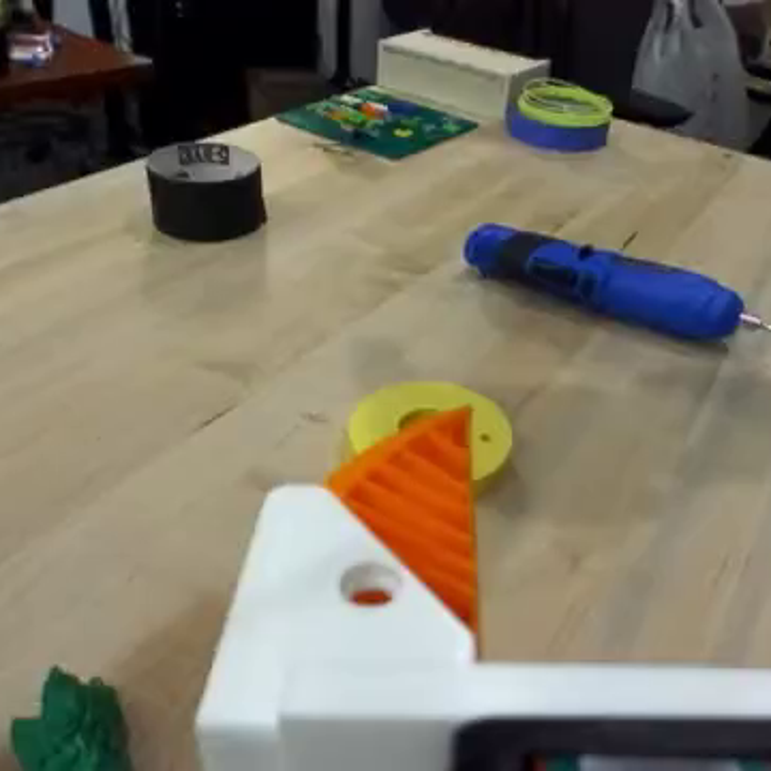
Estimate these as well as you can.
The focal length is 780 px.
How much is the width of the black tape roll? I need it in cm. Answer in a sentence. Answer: That'd be about 8.1 cm.
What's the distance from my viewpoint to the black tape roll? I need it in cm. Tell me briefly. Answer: Looks like 57.8 cm.
